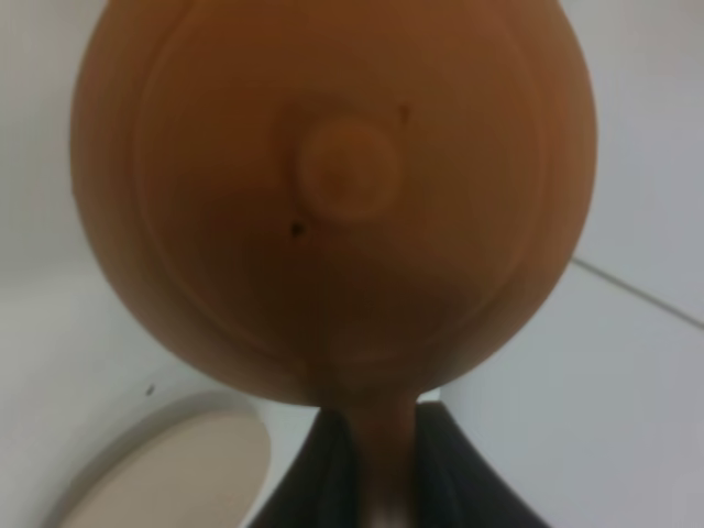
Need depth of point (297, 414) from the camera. About 32.2 cm.
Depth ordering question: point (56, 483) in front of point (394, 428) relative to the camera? No.
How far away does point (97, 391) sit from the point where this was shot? About 20.9 cm.
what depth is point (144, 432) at About 23.6 cm.
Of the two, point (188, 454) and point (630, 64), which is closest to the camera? Point (188, 454).
